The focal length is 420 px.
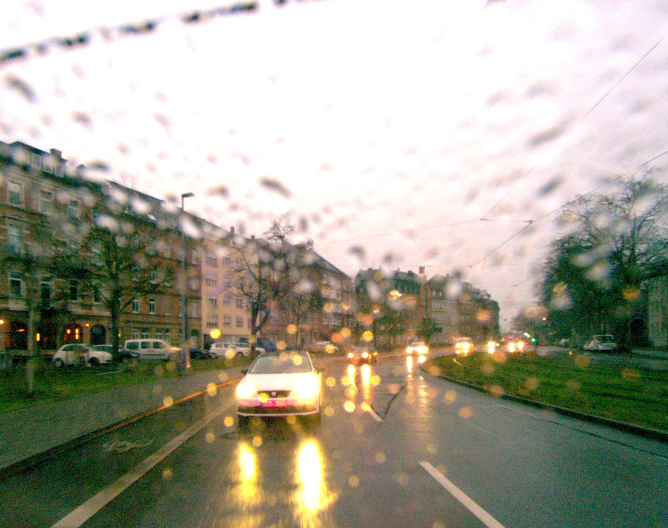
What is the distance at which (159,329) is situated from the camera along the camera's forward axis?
45.6 metres

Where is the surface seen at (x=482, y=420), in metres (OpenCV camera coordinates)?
(2.99, 3.23, 8.85)

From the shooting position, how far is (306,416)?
825 centimetres

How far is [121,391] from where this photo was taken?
13.1m

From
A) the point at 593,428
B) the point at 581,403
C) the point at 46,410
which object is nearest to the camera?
the point at 593,428

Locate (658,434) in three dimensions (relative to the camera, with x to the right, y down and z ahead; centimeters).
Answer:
(505, 274, 718)

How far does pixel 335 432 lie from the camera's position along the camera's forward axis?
7684 mm

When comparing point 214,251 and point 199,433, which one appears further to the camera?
point 214,251

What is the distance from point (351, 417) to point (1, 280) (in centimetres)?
3344

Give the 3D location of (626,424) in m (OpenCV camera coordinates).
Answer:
(5.04, 2.86, 7.91)

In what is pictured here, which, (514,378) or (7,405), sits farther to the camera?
(514,378)

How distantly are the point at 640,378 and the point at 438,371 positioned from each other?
7.34 metres

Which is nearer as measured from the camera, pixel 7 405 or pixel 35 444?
pixel 35 444

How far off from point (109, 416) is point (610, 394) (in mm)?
13207

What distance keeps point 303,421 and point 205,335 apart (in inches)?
1800

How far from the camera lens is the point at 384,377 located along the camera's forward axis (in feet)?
65.5

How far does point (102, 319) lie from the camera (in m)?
37.6

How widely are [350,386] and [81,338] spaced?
103ft

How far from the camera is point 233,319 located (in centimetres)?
5728

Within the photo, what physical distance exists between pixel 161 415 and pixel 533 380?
1352 cm

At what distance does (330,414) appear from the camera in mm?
9743

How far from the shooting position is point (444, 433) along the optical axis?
24.5 feet

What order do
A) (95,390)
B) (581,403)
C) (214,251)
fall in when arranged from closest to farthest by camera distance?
(581,403) < (95,390) < (214,251)
